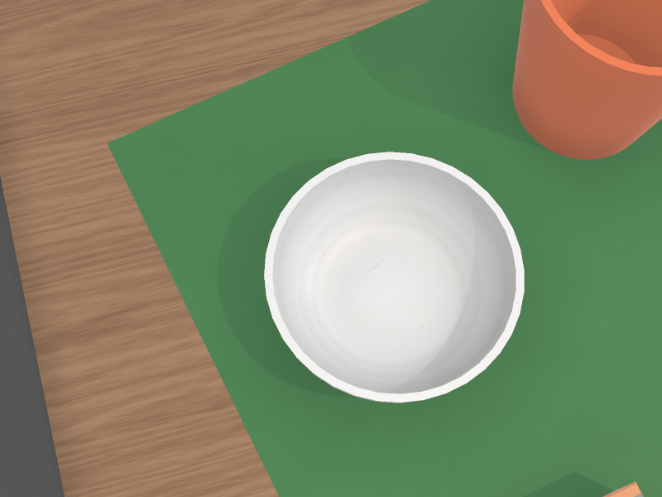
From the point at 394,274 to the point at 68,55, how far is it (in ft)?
3.15

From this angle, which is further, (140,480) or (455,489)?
(140,480)

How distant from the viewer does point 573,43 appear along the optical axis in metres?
0.39

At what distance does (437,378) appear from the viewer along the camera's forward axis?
0.43m

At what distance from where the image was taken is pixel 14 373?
1076 mm

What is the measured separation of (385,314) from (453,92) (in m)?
0.10

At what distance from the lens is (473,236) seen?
17.91 inches

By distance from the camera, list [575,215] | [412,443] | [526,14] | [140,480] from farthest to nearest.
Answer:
[140,480] > [575,215] > [412,443] > [526,14]

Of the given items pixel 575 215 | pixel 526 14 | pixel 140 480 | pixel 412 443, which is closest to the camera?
pixel 526 14

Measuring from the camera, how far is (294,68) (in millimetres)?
490

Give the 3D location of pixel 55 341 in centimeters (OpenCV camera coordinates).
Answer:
(-28.7, 9.7, 123.5)

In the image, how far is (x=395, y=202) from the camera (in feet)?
1.51

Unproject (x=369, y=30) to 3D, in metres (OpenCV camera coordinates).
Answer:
(0.016, -0.091, 0.497)

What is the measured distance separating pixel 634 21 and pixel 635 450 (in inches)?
6.69

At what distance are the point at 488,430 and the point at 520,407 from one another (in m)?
0.01

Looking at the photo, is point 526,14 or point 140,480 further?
point 140,480

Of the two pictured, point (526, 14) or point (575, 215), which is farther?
point (575, 215)

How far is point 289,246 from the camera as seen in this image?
17.57 inches

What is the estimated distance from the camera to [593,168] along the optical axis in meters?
0.48

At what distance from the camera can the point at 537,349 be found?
1.499ft

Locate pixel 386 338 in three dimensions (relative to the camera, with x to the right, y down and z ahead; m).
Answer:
(0.021, 0.034, 0.452)

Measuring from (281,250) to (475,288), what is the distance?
7.6 cm

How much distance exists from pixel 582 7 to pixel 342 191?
0.410ft
